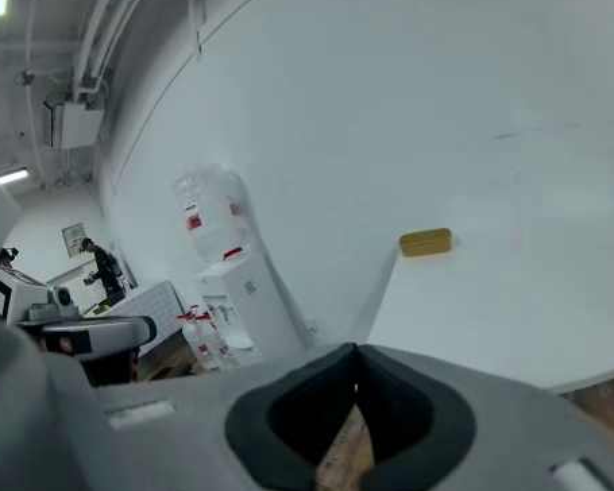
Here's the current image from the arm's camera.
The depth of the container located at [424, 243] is 55.9 cm.
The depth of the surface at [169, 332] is 170.6 cm.
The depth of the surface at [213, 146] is 112.9 cm.
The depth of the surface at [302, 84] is 75.2 cm.
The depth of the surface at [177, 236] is 152.8 cm.
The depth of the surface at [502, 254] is 38.4 cm.
